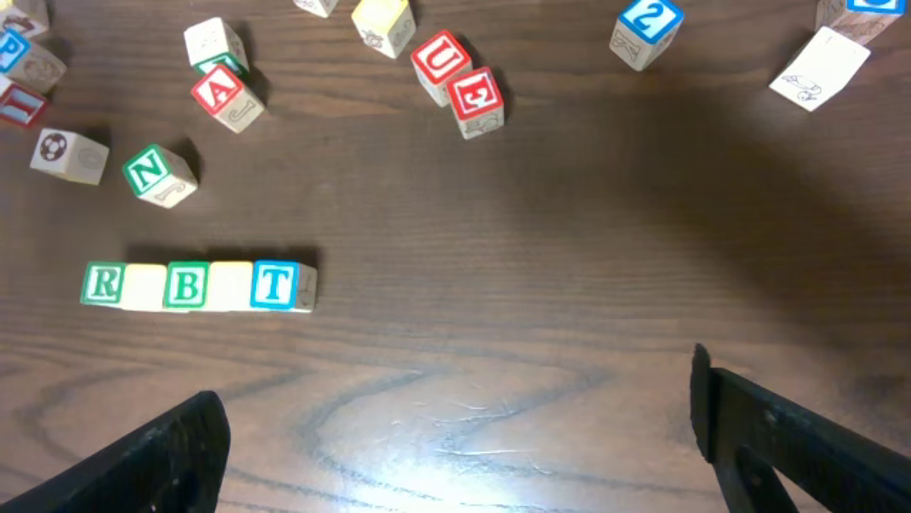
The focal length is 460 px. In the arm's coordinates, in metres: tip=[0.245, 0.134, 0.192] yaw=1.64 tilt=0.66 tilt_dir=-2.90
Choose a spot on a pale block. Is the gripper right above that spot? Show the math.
Pale block: at (71, 157)
Spot straight below the gripper: (495, 381)
Gap right in the picture ≈ -0.296 m
Gap up in the picture ≈ 0.153 m
Picture right, in the arm's axes = (cos(yaw), sin(yaw)) = (cos(1.64), sin(1.64)) = (-0.069, 0.998)
Picture up, in the arm's axes = (-sin(yaw), cos(yaw)) = (-0.998, -0.069)
Move = gap right * picture right + gap up * picture up = -0.296 * (-0.069, 0.998) + 0.153 * (-0.998, -0.069) = (-0.132, -0.306) m
Target = tip + move = (0.245, 0.134) + (-0.132, -0.306) = (0.113, -0.172) m
Length of the move = sqrt((-0.132)^2 + (-0.306)^2) = 0.333 m
Lined up (within 0.02 m)? 0.333 >= 0.02, so no
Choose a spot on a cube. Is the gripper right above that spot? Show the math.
Cube: at (160, 175)
Spot straight below the gripper: (495, 381)
Gap right in the picture ≈ -0.222 m
Gap up in the picture ≈ 0.134 m
Picture right, in the arm's axes = (cos(yaw), sin(yaw)) = (cos(1.64), sin(1.64)) = (-0.069, 0.998)
Picture up, in the arm's axes = (-sin(yaw), cos(yaw)) = (-0.998, -0.069)
Move = gap right * picture right + gap up * picture up = -0.222 * (-0.069, 0.998) + 0.134 * (-0.998, -0.069) = (-0.118, -0.231) m
Target = tip + move = (0.245, 0.134) + (-0.118, -0.231) = (0.127, -0.097) m
Length of the move = sqrt((-0.118)^2 + (-0.231)^2) = 0.259 m
Lined up (within 0.02 m)? 0.259 >= 0.02, so no
